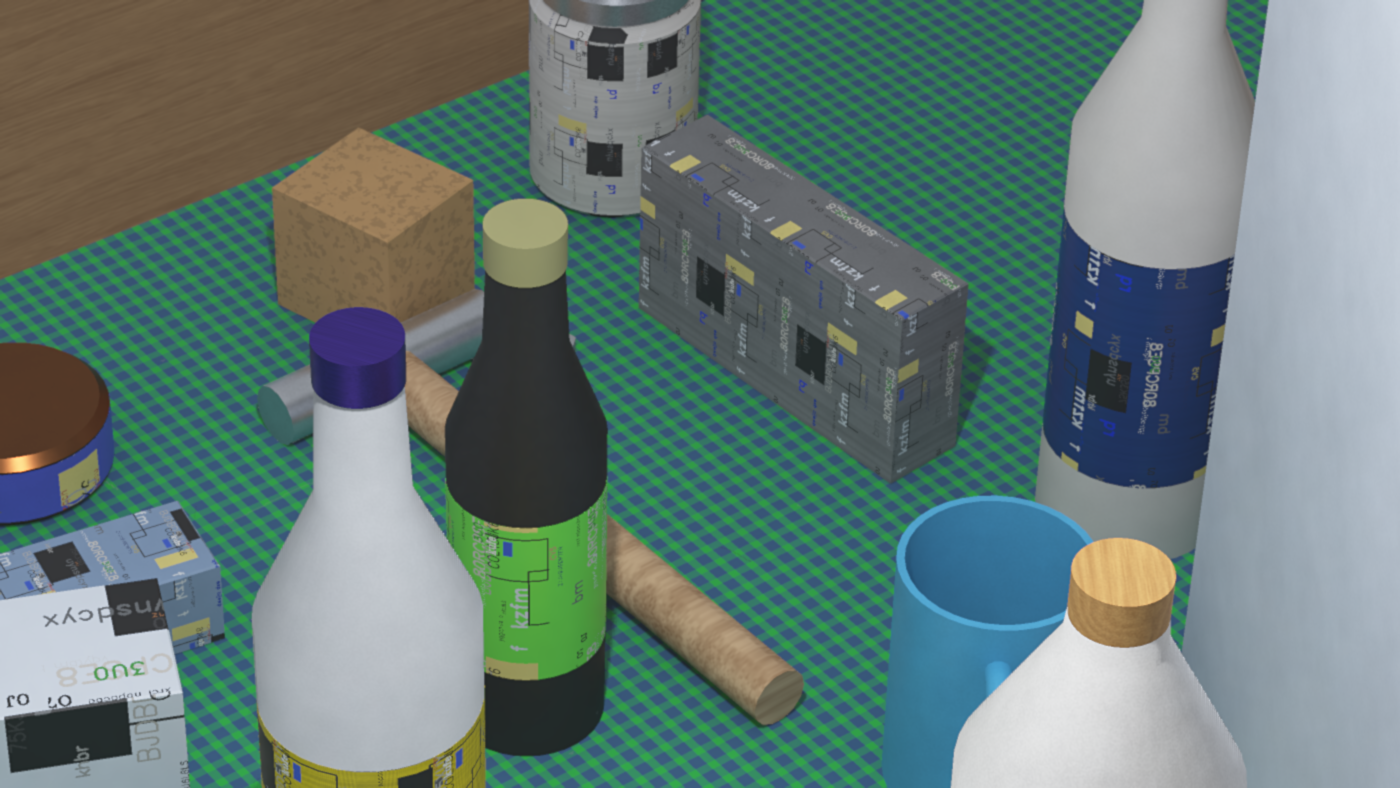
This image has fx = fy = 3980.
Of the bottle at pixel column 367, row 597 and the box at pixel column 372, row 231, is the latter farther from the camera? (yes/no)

yes

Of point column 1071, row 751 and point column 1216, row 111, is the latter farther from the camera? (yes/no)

yes

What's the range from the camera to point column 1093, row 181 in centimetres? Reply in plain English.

In camera coordinates, point column 1093, row 181 has a depth of 152cm.

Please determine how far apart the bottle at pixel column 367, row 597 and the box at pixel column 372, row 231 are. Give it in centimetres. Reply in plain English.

Measured in 3D, the distance from the bottle at pixel column 367, row 597 to the box at pixel column 372, row 231 is 43cm.

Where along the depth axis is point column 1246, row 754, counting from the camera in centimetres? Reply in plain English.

The camera sees point column 1246, row 754 at a depth of 141cm.

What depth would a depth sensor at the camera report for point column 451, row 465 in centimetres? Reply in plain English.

Point column 451, row 465 appears at a camera distance of 146cm.

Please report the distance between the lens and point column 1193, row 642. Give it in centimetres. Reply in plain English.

Seen from the camera, point column 1193, row 642 lies at a depth of 149cm.

